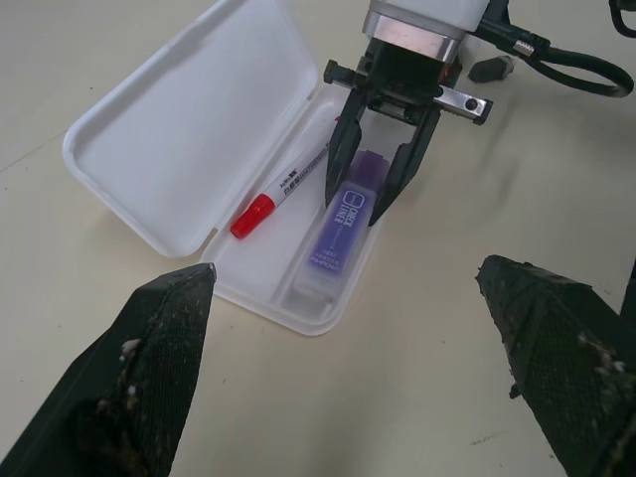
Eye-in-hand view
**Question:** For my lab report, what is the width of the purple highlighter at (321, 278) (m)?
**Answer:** Something like 0.027 m.

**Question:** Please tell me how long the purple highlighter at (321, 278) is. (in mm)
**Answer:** I'd say 99 mm.

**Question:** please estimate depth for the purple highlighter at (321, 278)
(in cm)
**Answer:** The depth is 22.7 cm.

